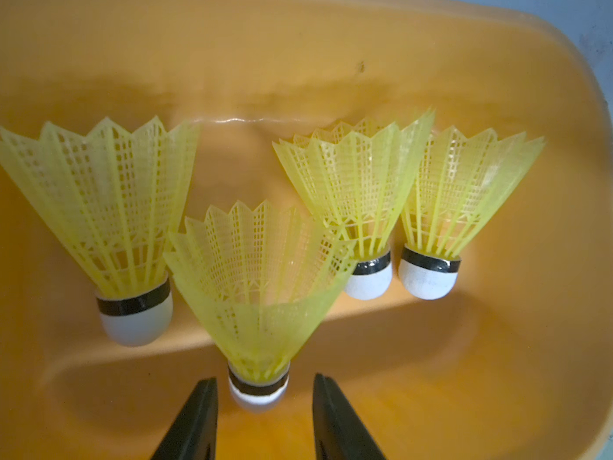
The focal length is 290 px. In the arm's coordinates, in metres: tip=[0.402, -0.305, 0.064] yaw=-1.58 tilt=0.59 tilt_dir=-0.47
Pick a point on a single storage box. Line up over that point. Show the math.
Single storage box: pixel (491, 72)
Spot straight below the gripper: (237, 335)
Offset right in the image: about 0.088 m
Offset up in the image: about 0.103 m
Image right, in the arm's axes = (cos(yaw), sin(yaw)) = (cos(-1.58), sin(-1.58)) = (-0.009, -1.000)
Image up, in the arm's axes = (-sin(yaw), cos(yaw)) = (1.000, -0.009)
Move = offset right * image right + offset up * image up = 0.088 * (-0.009, -1.000) + 0.103 * (1.000, -0.009) = (0.102, -0.089) m
Goal = tip + move = (0.402, -0.305) + (0.102, -0.089) = (0.504, -0.394) m
Distance to move = sqrt(0.102^2 + (-0.089)^2) = 0.135 m
Lined up to begin with (within 0.02 m)? 0.135 >= 0.02, so no
